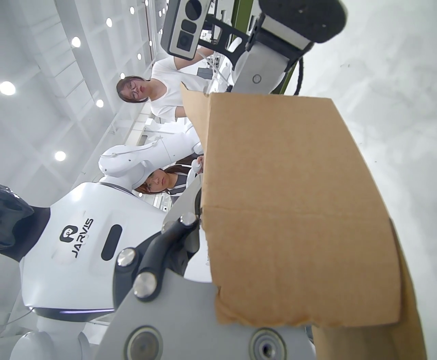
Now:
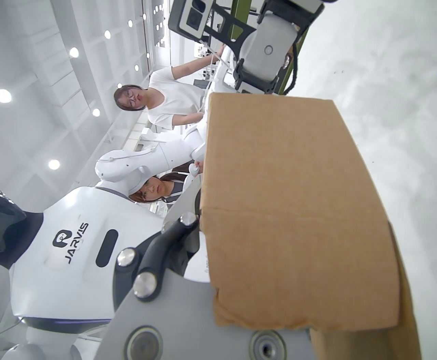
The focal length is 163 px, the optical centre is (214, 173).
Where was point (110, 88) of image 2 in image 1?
[113, 78]
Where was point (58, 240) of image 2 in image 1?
[64, 235]
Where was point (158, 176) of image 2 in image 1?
[162, 169]
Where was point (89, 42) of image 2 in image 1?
[91, 30]
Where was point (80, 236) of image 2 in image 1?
[85, 232]
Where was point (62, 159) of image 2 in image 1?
[68, 150]
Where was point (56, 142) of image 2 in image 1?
[61, 133]
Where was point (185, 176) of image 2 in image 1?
[188, 168]
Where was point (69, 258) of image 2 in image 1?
[75, 252]
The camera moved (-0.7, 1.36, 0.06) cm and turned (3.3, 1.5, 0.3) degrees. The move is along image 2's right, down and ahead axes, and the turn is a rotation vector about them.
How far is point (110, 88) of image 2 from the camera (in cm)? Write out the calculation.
In image 1: (113, 78)
Lens distortion: too large to triangulate
Estimated depth: about 512.5 cm
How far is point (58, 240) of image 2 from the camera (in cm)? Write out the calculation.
In image 1: (64, 235)
Lens distortion: too large to triangulate
Estimated depth: about 27.3 cm
